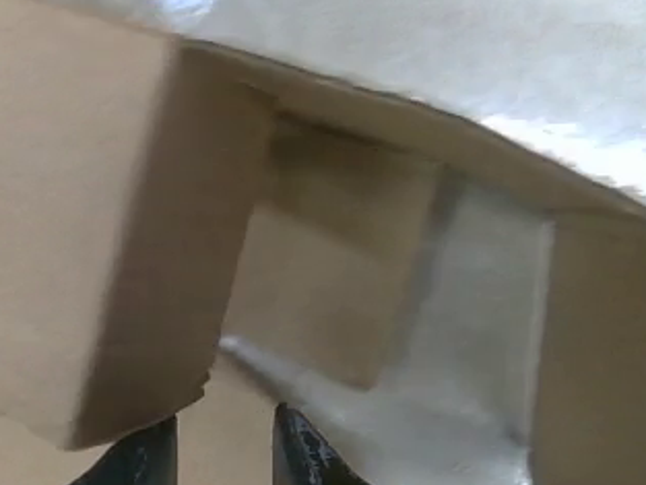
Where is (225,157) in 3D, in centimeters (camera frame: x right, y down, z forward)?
(-1.5, -1.3, 12.7)

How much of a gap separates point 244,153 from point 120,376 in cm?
4.2

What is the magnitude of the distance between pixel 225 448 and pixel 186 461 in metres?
0.01

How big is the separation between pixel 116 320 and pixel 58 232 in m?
0.01

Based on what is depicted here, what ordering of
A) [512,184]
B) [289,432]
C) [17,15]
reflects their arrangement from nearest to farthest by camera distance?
[17,15]
[289,432]
[512,184]

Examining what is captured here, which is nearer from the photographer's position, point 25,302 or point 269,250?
point 25,302

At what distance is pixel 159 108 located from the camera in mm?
103

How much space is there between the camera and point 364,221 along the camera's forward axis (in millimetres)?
200

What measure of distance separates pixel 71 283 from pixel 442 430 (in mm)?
122

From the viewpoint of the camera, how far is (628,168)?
0.19m

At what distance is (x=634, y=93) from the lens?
194mm

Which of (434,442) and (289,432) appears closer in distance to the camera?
(289,432)

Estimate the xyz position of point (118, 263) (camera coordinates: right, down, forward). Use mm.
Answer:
(-27, 3, 105)

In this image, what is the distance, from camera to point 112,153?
0.340 ft

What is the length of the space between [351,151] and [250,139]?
0.07 m

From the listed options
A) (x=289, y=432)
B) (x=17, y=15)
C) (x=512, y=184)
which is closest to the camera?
(x=17, y=15)

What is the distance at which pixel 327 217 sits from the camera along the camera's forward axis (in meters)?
0.20

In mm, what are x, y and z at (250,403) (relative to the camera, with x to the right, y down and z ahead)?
(-19, 42, 206)

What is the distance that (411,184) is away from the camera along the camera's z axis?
198mm

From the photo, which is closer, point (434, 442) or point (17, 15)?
point (17, 15)

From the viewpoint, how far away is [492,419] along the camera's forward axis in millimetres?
200

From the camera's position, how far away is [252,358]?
0.20 meters
